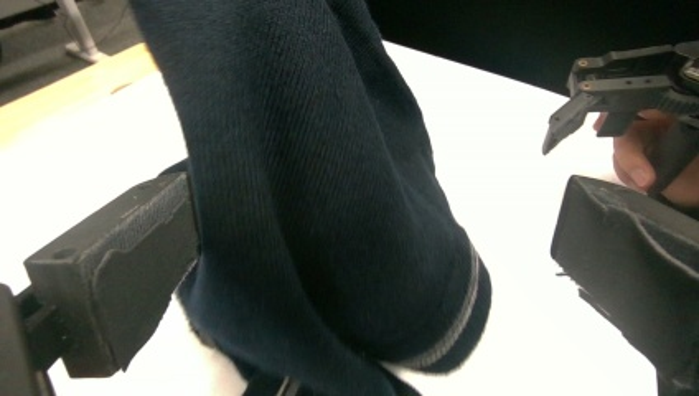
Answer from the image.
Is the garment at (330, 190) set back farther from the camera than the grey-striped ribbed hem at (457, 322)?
No.
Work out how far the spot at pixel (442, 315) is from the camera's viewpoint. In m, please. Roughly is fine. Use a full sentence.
Measured from the camera, the spot at pixel (442, 315) is 0.13 m away.
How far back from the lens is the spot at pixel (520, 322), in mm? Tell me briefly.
The spot at pixel (520, 322) sits 241 mm from the camera.
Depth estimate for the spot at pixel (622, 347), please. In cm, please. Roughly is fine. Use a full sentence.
From where the picture was taken, the spot at pixel (622, 347) is about 23 cm away.
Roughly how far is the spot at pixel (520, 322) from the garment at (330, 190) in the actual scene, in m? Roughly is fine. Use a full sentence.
The vector from the spot at pixel (520, 322) to the garment at (330, 190) has a length of 0.20 m.
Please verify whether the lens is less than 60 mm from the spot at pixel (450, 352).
No.
